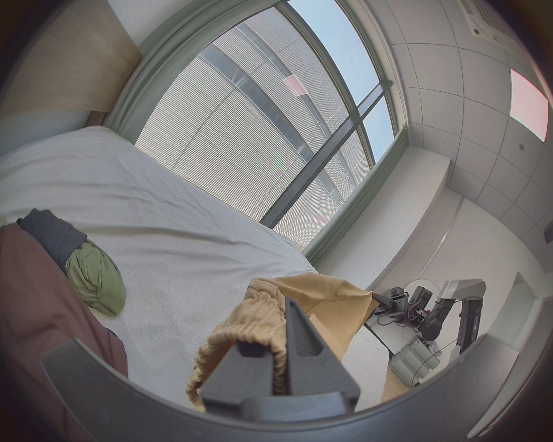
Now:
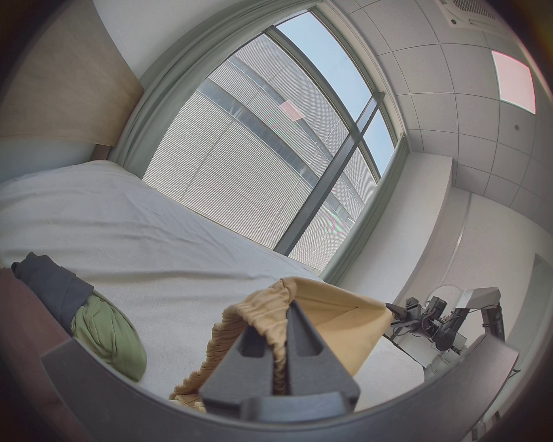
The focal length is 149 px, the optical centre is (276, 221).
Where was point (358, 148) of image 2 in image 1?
[355, 132]
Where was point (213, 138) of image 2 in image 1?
[207, 106]
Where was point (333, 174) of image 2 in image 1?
[326, 154]
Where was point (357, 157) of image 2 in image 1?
[355, 141]
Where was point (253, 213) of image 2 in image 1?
[242, 184]
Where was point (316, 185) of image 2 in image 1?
[309, 163]
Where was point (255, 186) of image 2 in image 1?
[246, 157]
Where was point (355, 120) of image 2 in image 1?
[357, 104]
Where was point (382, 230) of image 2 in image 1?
[369, 216]
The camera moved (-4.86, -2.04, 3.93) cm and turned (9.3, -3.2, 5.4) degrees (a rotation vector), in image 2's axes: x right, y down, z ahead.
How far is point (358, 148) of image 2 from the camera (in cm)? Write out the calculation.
In image 1: (355, 132)
Lens distortion: too large to triangulate
Estimated depth ≈ 161.0 cm
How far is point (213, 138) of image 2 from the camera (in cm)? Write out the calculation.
In image 1: (207, 106)
Lens distortion: too large to triangulate
Estimated depth ≈ 95.5 cm
